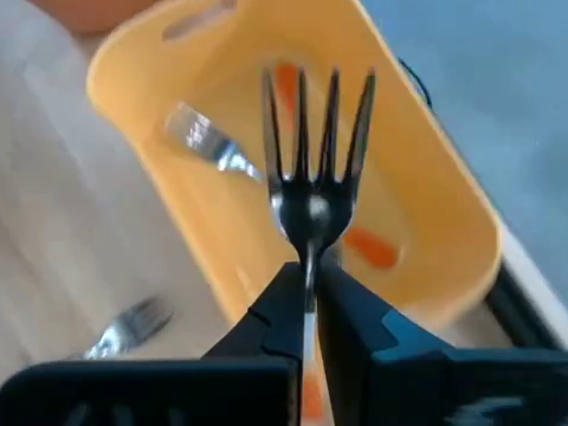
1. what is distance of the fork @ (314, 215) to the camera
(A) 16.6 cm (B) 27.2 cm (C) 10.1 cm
(C) 10.1 cm
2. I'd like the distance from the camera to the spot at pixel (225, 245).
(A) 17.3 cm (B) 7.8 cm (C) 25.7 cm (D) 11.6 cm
(C) 25.7 cm
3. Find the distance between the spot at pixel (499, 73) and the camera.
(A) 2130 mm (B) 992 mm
(B) 992 mm
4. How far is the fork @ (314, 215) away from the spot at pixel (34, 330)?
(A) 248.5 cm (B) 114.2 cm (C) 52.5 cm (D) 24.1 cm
(D) 24.1 cm
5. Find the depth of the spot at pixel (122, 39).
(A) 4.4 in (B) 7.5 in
(B) 7.5 in
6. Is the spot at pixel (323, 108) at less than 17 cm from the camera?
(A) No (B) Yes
(A) No
